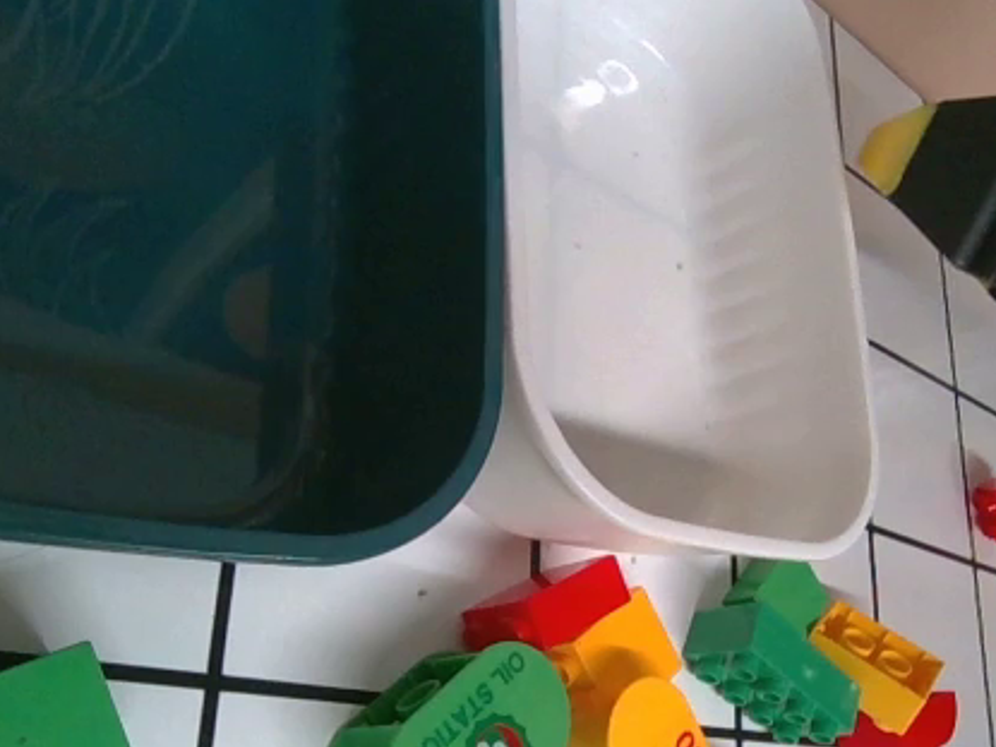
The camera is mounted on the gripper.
Input: What's the depth to the dark teal container? Roughly is fine.
Output: approx. 10 in
Input: How much length does the green plastic brick near (747, 652) have? Roughly is fine.
Output: approx. 3 in
Input: If I'm looking through this camera, how far away is the green plastic brick near (747, 652)? Roughly is fine.
Output: approx. 13 in
